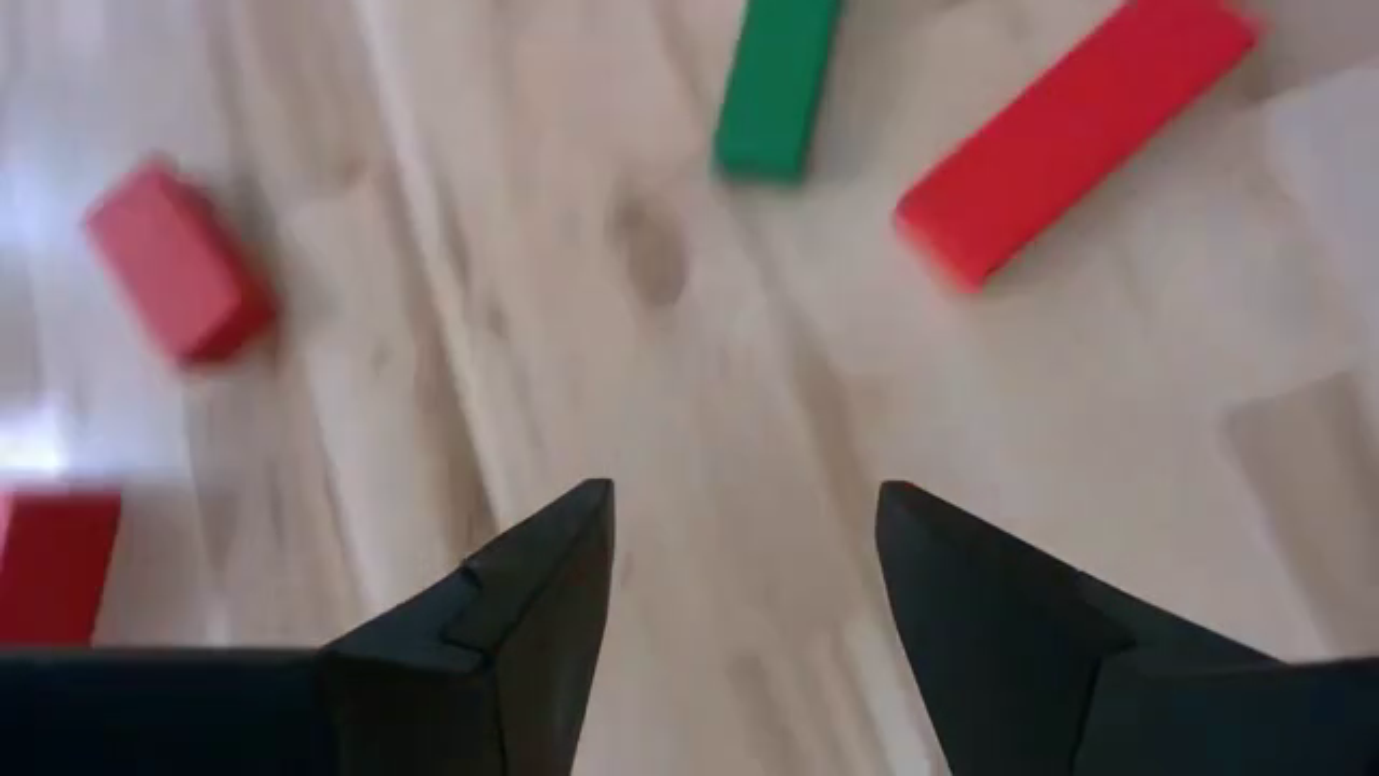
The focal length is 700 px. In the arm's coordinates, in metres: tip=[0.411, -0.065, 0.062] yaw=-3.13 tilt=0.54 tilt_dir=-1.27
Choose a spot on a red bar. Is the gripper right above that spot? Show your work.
Red bar: at (1166, 46)
Spot straight below the gripper: (782, 515)
Error right in the image ~ 0.095 m
Error up in the image ~ 0.110 m
Image right, in the arm's axes = (cos(yaw), sin(yaw)) = (cos(-3.13), sin(-3.13)) = (-1.000, -0.012)
Image up, in the arm's axes = (-sin(yaw), cos(yaw)) = (0.012, -1.000)
Move = error right * image right + error up * image up = 0.095 * (-1.000, -0.012) + 0.110 * (0.012, -1.000) = (-0.094, -0.111) m
Target = tip + move = (0.411, -0.065) + (-0.094, -0.111) = (0.317, -0.176) m
Distance to move = sqrt((-0.094)**2 + (-0.111)**2) = 0.145 m
Lined up (within 0.02 m)? 0.145 >= 0.02, so no
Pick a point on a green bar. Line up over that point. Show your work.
Green bar: at (763, 132)
Spot straight below the gripper: (782, 515)
Error right in the image ~ -0.001 m
Error up in the image ~ 0.096 m
Image right, in the arm's axes = (cos(yaw), sin(yaw)) = (cos(-3.13), sin(-3.13)) = (-1.000, -0.012)
Image up, in the arm's axes = (-sin(yaw), cos(yaw)) = (0.012, -1.000)
Move = error right * image right + error up * image up = -0.001 * (-1.000, -0.012) + 0.096 * (0.012, -1.000) = (0.002, -0.096) m
Target = tip + move = (0.411, -0.065) + (0.002, -0.096) = (0.413, -0.161) m
Distance to move = sqrt(0.002**2 + (-0.096)**2) = 0.096 m
Lined up already (within 0.02 m)? 0.096 >= 0.02, so no
